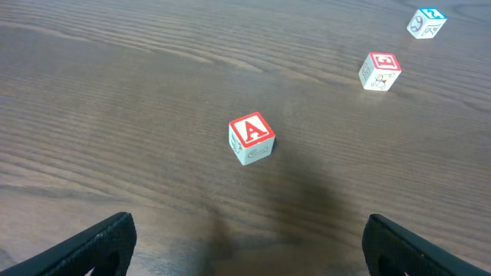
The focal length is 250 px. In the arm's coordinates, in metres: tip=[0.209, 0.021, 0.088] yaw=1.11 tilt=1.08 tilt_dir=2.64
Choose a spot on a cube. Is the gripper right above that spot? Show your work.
Cube: pixel (251, 134)
Spot straight below the gripper: (235, 267)
Error right in the image ~ 0.009 m
Error up in the image ~ 0.095 m
Image right, in the arm's axes = (cos(yaw), sin(yaw)) = (cos(1.11), sin(1.11)) = (0.445, 0.896)
Image up, in the arm's axes = (-sin(yaw), cos(yaw)) = (-0.896, 0.445)
Move = error right * image right + error up * image up = 0.009 * (0.445, 0.896) + 0.095 * (-0.896, 0.445) = (-0.081, 0.050) m
Target = tip + move = (0.209, 0.021) + (-0.081, 0.050) = (0.128, 0.071) m
Length of the move = sqrt((-0.081)**2 + 0.050**2) = 0.095 m
Lined up (within 0.02 m)? 0.095 >= 0.02, so no
